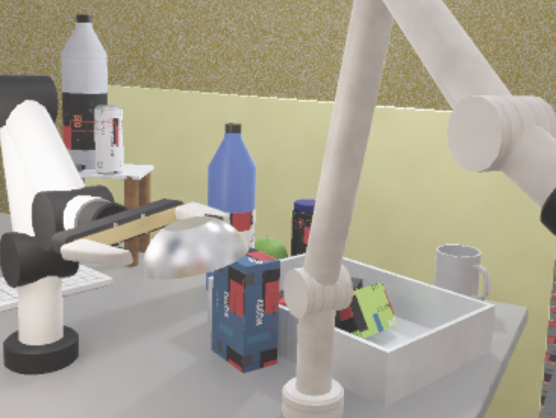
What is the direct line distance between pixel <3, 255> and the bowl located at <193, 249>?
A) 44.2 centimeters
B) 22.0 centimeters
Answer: A
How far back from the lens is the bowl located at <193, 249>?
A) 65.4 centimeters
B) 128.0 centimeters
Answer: A
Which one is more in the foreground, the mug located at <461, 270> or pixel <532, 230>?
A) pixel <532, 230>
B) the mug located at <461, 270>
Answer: B
